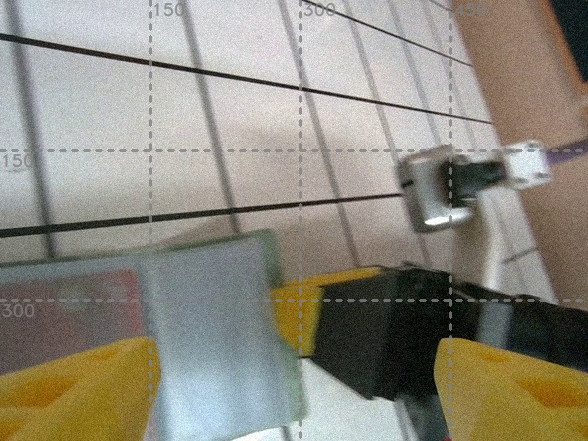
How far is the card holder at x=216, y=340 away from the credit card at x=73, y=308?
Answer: The distance is about 6.8 cm.
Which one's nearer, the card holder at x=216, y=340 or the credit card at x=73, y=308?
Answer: The credit card is nearer.
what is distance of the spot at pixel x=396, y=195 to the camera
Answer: Approximately 34.7 cm.
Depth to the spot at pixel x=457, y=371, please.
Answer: 8.3 cm, roughly.
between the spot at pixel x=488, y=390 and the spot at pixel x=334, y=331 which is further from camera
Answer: The spot at pixel x=334, y=331 is deeper.
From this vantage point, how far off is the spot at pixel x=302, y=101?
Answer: About 30.2 cm.
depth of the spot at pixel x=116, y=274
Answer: The spot at pixel x=116, y=274 sits about 17.4 cm away.
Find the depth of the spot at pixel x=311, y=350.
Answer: Roughly 17.2 cm.
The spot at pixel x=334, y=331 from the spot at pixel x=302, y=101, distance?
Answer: My estimate is 20.1 cm.
